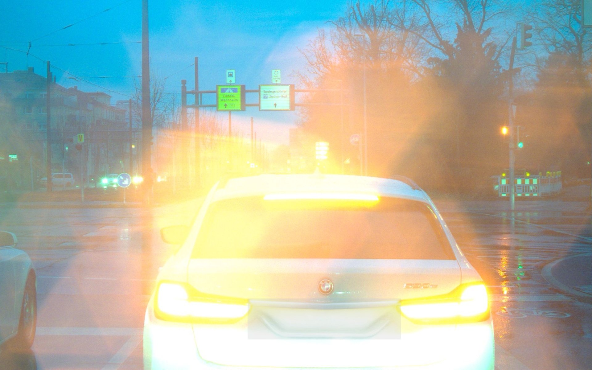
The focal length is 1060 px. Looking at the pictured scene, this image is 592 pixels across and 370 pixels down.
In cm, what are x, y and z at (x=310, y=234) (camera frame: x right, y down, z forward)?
(8, 25, 493)

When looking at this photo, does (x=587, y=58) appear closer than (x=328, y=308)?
No

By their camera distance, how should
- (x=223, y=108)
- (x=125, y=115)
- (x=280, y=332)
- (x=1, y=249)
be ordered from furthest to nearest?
(x=223, y=108), (x=125, y=115), (x=1, y=249), (x=280, y=332)

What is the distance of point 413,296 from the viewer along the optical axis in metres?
4.88

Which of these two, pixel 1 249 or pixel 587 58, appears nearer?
pixel 1 249

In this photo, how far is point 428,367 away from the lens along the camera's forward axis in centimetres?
487

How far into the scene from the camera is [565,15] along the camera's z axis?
16454 mm

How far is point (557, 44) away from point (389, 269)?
12417mm

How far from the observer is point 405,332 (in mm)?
4880

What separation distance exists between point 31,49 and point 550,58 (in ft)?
116

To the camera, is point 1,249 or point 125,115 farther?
point 125,115

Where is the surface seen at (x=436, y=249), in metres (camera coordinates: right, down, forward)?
(0.67, 0.32, 4.93)

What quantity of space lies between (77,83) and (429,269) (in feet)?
134

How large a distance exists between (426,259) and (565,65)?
12364mm

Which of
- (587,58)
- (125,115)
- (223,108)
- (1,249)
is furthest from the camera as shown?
(223,108)

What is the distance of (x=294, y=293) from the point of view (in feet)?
16.0

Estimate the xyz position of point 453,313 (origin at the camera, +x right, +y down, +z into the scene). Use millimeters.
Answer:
(734, 603, 4870)

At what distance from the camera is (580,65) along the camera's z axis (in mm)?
16489

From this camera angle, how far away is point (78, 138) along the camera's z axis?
48.7m

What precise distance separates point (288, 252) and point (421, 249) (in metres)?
0.61

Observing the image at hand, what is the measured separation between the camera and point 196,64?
68.9 meters

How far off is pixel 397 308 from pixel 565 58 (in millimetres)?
12480

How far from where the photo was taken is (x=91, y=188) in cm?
4881
